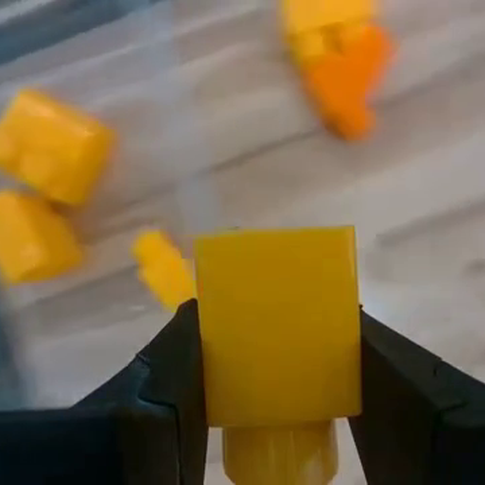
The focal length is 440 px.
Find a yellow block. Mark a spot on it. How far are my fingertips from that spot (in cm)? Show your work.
Where the fingertips would meet: at (280, 322), depth: about 11.0 cm
Yellow block: at (276, 275), depth: about 8.6 cm
Ahead = object depth - fingertip depth = 8.6 - 11.0 = -2.4 cm
Right of the fingertips: about -0.3 cm
Down from the fingertips: about -1.3 cm
Straight-line distance = sqrt(ahead^2 + right^2 + down^2) = sqrt((-2.4)^2 + (-0.3)^2 + (-1.3)^2) = 2.7 cm
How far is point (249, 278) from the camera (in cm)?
8.6
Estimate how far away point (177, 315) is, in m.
0.095
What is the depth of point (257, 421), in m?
0.084
